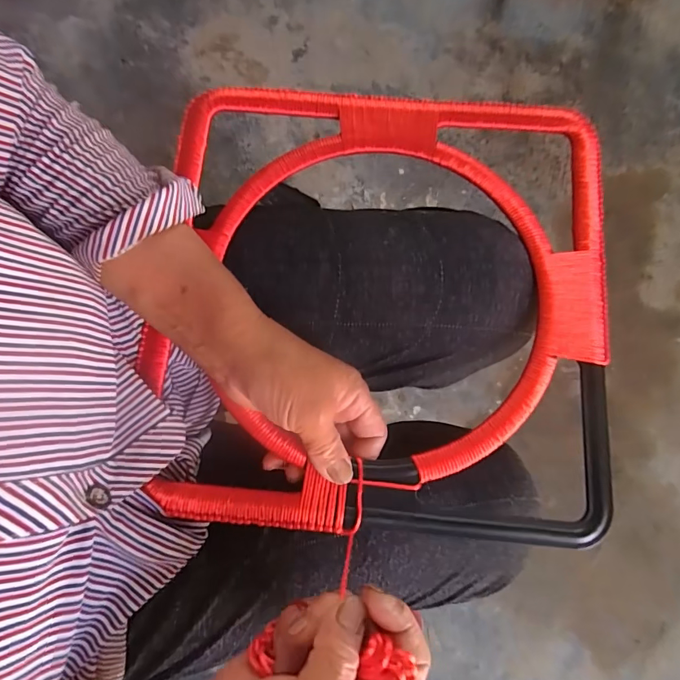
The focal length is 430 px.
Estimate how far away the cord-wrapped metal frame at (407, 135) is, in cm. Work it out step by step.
Endpoints: (142, 487), (612, 484)
Real size ≈ 34.8 cm
Size in pixels = sqrt((612 - 142)^2 + (487 - 484)^2) = 470 px
Distance = focal length * real size / size in pixels = 430 * 34.8 / 470 = 31.8 cm
